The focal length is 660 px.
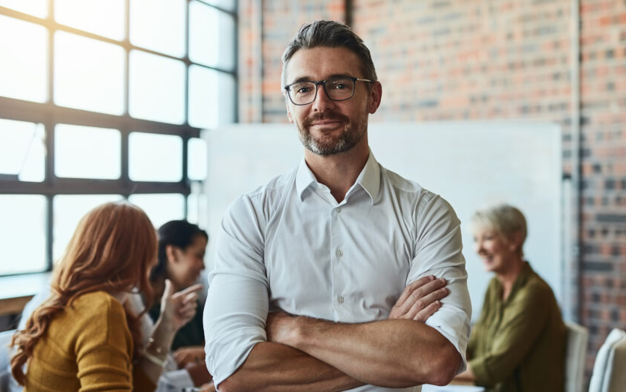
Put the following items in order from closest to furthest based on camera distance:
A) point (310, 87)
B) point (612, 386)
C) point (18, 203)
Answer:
point (310, 87) < point (612, 386) < point (18, 203)

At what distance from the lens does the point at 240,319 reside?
5.04 feet

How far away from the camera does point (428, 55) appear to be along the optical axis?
4.69 metres

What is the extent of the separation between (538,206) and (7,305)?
2876mm

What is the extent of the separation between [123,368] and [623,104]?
338 centimetres

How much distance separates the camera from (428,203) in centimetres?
166

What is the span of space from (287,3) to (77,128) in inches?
73.4

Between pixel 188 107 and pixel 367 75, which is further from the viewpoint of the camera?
pixel 188 107

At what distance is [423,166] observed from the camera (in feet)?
13.2

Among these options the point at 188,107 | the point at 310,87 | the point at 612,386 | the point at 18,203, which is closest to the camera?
the point at 310,87

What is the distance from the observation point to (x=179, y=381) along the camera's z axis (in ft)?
7.91

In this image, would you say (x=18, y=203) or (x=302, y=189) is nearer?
(x=302, y=189)

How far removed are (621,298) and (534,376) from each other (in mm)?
1654

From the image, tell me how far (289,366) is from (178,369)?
1.31m

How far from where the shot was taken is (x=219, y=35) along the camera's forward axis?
16.8ft

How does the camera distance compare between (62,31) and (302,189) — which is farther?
(62,31)

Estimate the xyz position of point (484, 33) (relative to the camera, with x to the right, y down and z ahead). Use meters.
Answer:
(1.17, -1.10, 4.49)

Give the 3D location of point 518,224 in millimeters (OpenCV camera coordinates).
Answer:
(936, 131, 2998)

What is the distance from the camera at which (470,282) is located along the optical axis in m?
3.92

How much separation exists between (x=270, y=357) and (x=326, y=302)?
0.19 metres

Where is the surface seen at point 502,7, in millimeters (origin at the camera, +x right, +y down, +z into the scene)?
(1272, -1267, 4438)

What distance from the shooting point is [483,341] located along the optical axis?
2.93 m

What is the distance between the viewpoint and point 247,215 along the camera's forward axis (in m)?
1.67
